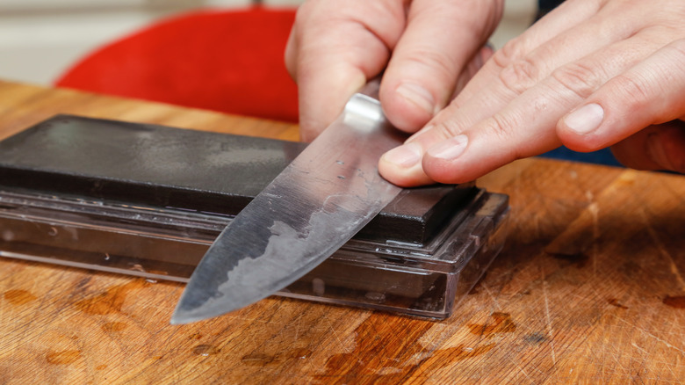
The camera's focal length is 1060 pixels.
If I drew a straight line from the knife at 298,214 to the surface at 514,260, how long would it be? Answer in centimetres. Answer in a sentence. The actual distance between the knife at 298,214 and the surface at 514,260 is close to 14.2 centimetres.
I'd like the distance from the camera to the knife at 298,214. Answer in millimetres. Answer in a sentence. The camera sees the knife at 298,214 at a depth of 502 millimetres.
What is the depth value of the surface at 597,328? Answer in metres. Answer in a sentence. In this image, the depth of the surface at 597,328 is roughly 0.521 metres.
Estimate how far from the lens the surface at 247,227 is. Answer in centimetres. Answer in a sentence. The surface at 247,227 is at a depth of 48.8 centimetres.
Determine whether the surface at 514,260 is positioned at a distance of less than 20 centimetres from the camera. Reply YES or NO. NO
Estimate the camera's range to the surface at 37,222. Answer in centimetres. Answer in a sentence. Relative to the camera, the surface at 37,222 sits at a depth of 55.9 centimetres.
